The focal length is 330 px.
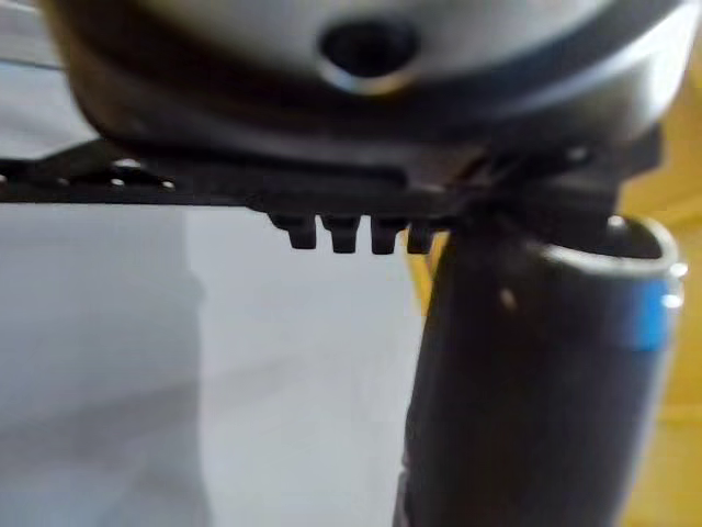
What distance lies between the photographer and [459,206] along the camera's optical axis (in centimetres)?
6.3

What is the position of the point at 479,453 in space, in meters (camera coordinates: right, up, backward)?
(0.022, -0.033, -0.063)

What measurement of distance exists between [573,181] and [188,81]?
5.7 centimetres

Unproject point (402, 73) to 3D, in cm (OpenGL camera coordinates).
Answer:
(0.6, 3.1, -4.8)

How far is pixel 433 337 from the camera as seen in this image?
6.5 centimetres

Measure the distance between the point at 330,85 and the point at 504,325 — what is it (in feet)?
0.145

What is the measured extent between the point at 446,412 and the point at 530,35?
0.063 m

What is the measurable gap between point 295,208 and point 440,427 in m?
0.055

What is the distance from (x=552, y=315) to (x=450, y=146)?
2.9cm

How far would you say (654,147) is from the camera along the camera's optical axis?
43 mm

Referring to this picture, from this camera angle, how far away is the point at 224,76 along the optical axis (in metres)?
0.046

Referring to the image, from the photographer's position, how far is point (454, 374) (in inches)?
2.38

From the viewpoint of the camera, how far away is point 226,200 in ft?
0.545

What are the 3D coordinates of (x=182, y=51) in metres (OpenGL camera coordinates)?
(-0.023, 0.030, -0.042)

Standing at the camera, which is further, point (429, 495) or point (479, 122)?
point (429, 495)

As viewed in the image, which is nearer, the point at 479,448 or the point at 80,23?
the point at 80,23

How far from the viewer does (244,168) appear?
0.057m

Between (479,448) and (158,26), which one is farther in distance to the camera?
(479,448)

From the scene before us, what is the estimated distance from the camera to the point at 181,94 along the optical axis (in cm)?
4.4

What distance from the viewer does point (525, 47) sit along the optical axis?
4.6 centimetres
